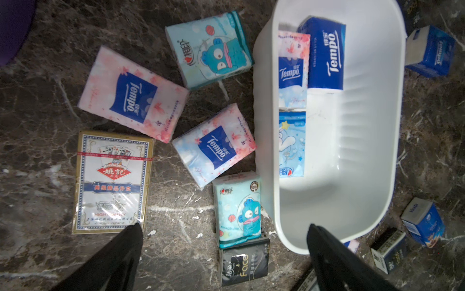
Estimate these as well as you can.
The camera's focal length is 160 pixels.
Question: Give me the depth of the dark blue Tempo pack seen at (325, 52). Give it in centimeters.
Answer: 18.2 centimeters

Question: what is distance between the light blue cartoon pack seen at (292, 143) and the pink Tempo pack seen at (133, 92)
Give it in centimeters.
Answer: 16.4 centimeters

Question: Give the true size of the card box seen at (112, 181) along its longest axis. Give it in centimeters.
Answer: 8.7 centimeters

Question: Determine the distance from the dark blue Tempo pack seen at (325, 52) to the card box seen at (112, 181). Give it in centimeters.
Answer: 25.0 centimeters

